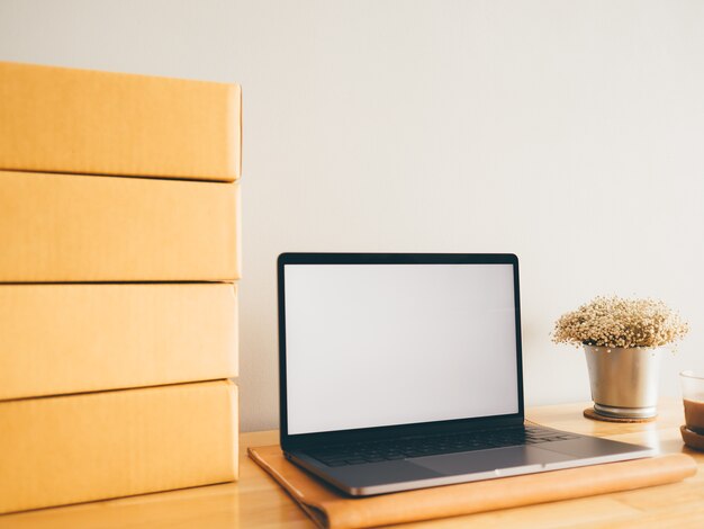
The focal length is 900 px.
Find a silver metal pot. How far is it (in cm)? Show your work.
Position in the image: (624, 380)
Opposite edges: (594, 346), (653, 415)
Apparent span = √((653 - 594)² + (415 - 346)²) = 91 px
True span ≈ 11.1 cm
Depth = focal length × true span / apparent span = 900 × 11.1 / 91 = 109.8 cm
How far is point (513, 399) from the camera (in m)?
1.010
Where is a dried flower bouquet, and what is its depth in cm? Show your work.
Position in the image: (620, 324)
Opposite edges: (554, 325), (686, 323)
Apparent span = √((686 - 554)² + (325 - 323)²) = 132 px
True span ≈ 15.9 cm
Depth = focal length × true span / apparent span = 900 × 15.9 / 132 = 108.4 cm
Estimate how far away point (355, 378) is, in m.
0.944
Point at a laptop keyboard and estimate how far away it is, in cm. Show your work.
Position in the image: (434, 446)
Opposite edges: (308, 455), (574, 435)
Apparent span = √((574 - 308)² + (455 - 435)²) = 267 px
True span ≈ 26.9 cm
Depth = focal length × true span / apparent span = 900 × 26.9 / 267 = 90.7 cm
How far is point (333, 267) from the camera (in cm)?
94.6
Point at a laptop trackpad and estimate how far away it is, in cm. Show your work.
Position in the image: (489, 460)
Opposite edges: (408, 462), (572, 456)
Apparent span = √((572 - 408)² + (462 - 456)²) = 164 px
True span ≈ 15.4 cm
Depth = focal length × true span / apparent span = 900 × 15.4 / 164 = 84.5 cm
